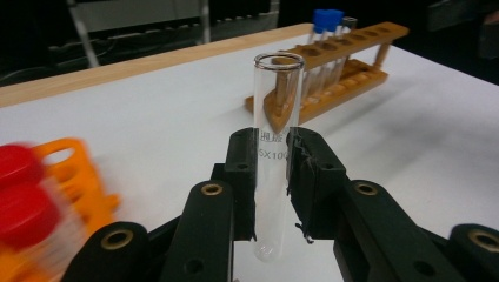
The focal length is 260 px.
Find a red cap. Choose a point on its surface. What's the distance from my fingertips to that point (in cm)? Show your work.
Where the fingertips would meet: pixel (271, 158), depth ≈ 11.4 cm
Red cap: pixel (30, 215), depth ≈ 8.1 cm
Ahead = object depth − fingertip depth = 8.1 − 11.4 = -3.3 cm
Right of the fingertips ≈ -8.0 cm
Down from the fingertips ≈ 1.6 cm
Total distance = √(ahead² + right² + down²) = √((-3.3)² + (-8.0)² + 1.6²) = 8.8 cm
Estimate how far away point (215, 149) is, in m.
0.278
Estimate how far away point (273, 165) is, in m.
0.079
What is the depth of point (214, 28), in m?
2.251
